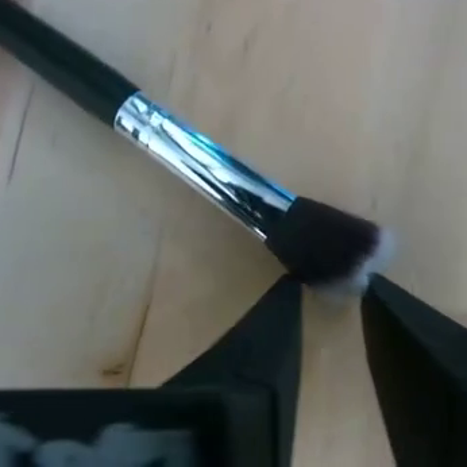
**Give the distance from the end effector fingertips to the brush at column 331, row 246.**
1.5 cm

